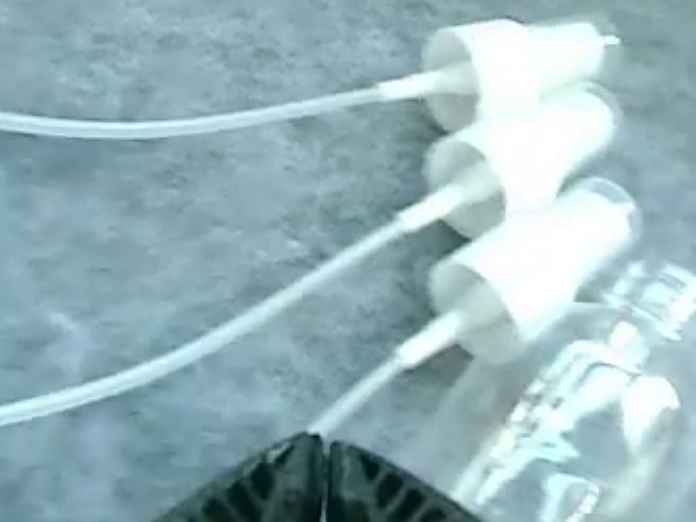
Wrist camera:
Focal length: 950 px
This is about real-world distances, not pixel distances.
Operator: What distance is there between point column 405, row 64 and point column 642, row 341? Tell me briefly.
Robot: Approximately 8.3cm.
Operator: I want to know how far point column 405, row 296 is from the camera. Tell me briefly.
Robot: Roughly 18.8cm.
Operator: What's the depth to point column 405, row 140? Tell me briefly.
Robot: I'd say 20.8cm.
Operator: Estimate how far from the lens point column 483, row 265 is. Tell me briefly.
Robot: It's about 17.1cm away.
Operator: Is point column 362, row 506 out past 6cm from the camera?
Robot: Yes
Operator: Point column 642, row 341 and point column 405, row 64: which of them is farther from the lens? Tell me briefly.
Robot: The farther one is point column 405, row 64.
